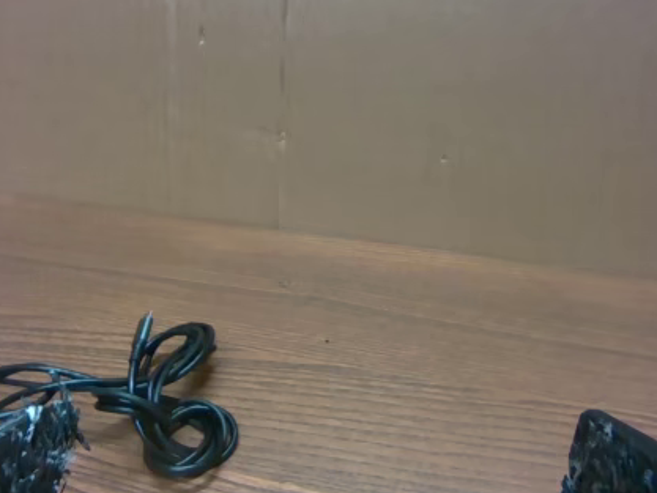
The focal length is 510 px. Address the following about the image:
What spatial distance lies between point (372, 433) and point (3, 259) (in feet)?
1.433

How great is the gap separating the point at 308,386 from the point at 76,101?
1.623 feet

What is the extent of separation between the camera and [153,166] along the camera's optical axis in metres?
0.659

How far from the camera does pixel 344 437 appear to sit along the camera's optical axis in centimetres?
34.3

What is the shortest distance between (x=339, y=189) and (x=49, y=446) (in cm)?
55.1

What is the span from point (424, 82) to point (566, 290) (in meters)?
0.273

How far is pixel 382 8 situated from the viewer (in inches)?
21.34

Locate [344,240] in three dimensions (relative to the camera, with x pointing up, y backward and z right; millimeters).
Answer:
(8, -638, 19)

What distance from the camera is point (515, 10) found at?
52.0 centimetres

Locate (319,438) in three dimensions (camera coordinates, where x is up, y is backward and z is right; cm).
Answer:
(-12.8, -34.0, -0.6)

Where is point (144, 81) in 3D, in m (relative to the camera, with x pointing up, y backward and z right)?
(0.202, -0.619, -0.225)

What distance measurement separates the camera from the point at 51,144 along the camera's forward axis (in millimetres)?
674

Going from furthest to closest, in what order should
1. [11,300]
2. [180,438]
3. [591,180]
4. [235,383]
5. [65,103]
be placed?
[65,103], [591,180], [11,300], [235,383], [180,438]

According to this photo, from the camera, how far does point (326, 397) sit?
37.7 cm

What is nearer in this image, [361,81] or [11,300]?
[11,300]

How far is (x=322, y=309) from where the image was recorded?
48.8 cm

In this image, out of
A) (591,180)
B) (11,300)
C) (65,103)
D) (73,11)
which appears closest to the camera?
(11,300)

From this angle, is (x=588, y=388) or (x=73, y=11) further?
(x=73, y=11)

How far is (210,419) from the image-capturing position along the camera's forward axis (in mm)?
335

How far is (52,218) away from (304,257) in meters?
0.334

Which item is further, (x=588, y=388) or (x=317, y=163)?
(x=317, y=163)

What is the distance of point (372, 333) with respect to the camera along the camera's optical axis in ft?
1.497
